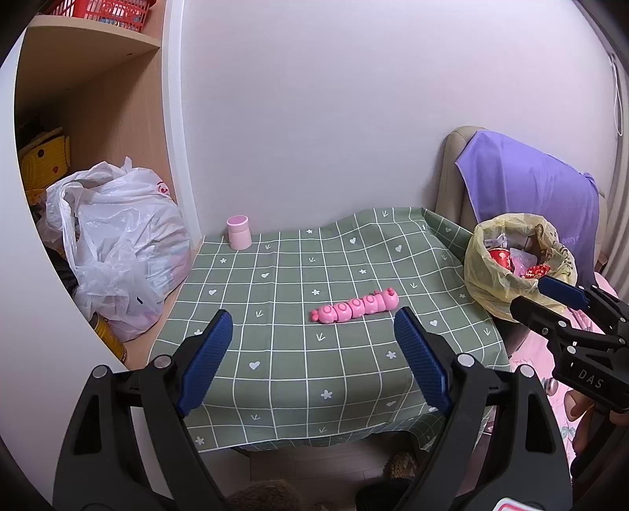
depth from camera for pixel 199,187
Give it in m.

0.503

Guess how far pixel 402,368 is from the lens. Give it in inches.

11.5

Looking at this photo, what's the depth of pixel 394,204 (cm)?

58.0

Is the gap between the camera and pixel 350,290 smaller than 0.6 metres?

Yes.

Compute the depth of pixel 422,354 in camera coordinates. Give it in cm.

7.9

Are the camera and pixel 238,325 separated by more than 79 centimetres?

No.

